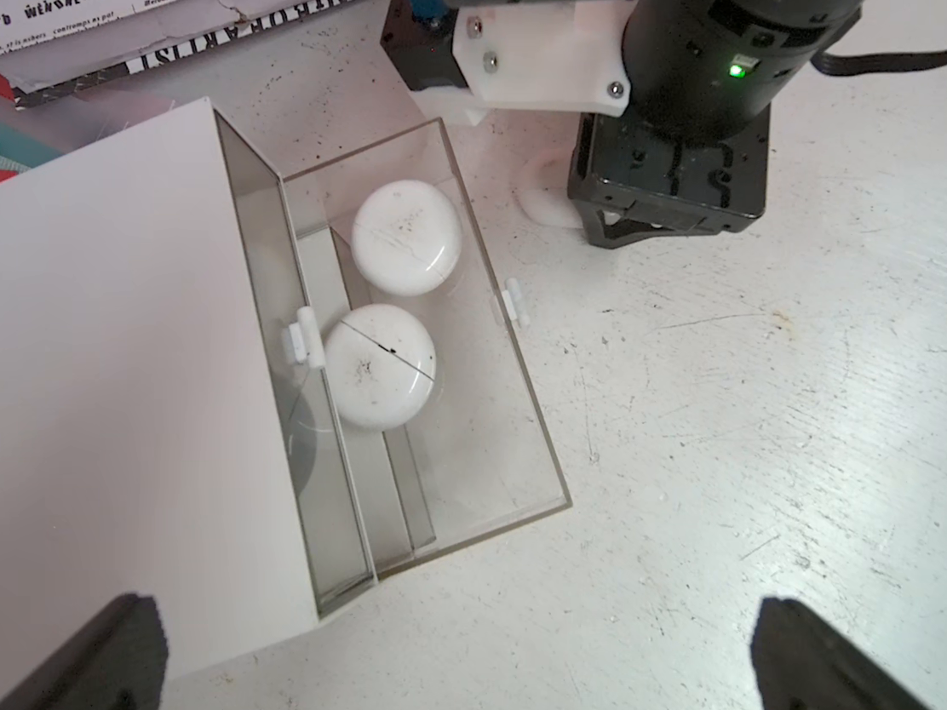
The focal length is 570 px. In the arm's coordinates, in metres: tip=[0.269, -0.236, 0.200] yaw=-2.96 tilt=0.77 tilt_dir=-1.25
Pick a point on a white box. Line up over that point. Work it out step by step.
White box: pixel (15, 408)
Going straight down, the gripper lands at: (537, 539)
Gap right in the picture ≈ -0.148 m
Gap up in the picture ≈ 0.043 m
Picture right, in the arm's axes = (cos(yaw), sin(yaw)) = (cos(-2.96), sin(-2.96)) = (-0.984, -0.181)
Picture up, in the arm's axes = (-sin(yaw), cos(yaw)) = (0.181, -0.984)
Move = gap right · picture right + gap up · picture up = -0.148 · (-0.984, -0.181) + 0.043 · (0.181, -0.984) = (0.153, -0.016) m
Goal = tip + move = (0.269, -0.236) + (0.153, -0.016) = (0.422, -0.252) m
Length of the move = √(0.153² + (-0.016)²) = 0.154 m
Lined up already (within 0.02 m)? 0.154 ≥ 0.02, so no
